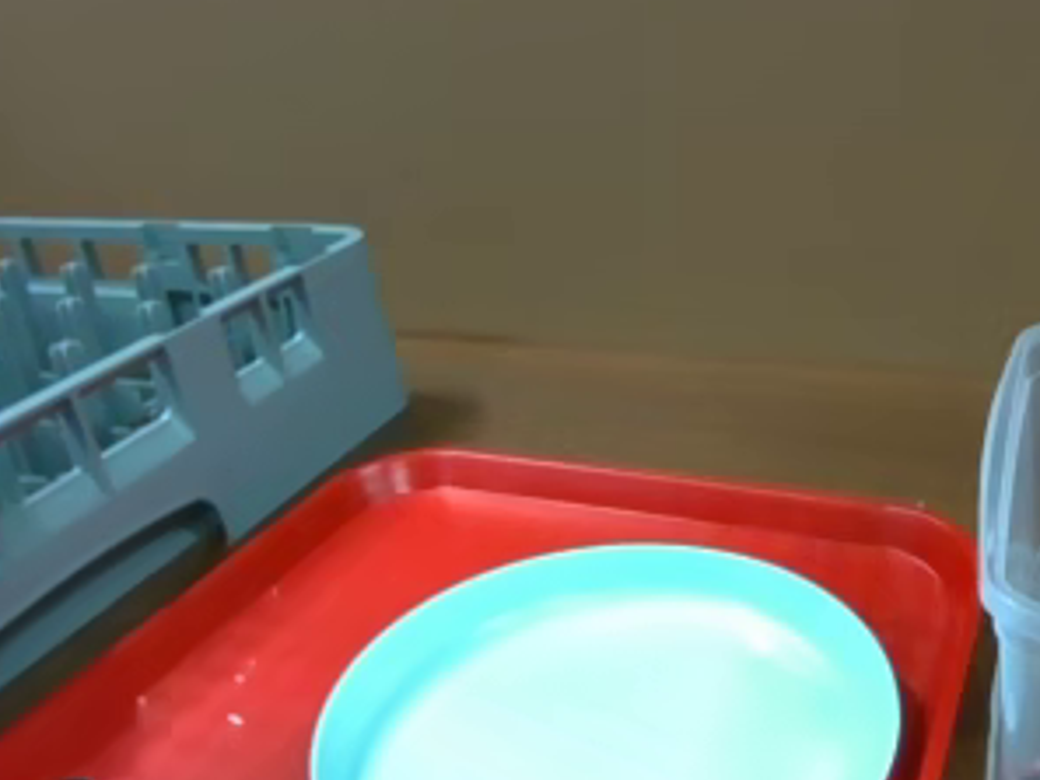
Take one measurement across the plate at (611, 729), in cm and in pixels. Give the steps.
Real size ≈ 18.0 cm
Edges: (313, 753), (894, 753)
Size in pixels = 894 − 313 = 581 px
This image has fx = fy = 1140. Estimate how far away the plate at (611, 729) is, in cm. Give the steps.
Depth = focal length × real size ÷ size in pixels = 1140 × 18.0 ÷ 581 = 35.3 cm
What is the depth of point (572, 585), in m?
0.438
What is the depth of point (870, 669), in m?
0.373
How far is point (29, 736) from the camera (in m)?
0.383
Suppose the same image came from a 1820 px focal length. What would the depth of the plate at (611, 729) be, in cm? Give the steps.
Depth = focal length × real size ÷ size in pixels = 1820 × 18.0 ÷ 581 = 56.4 cm
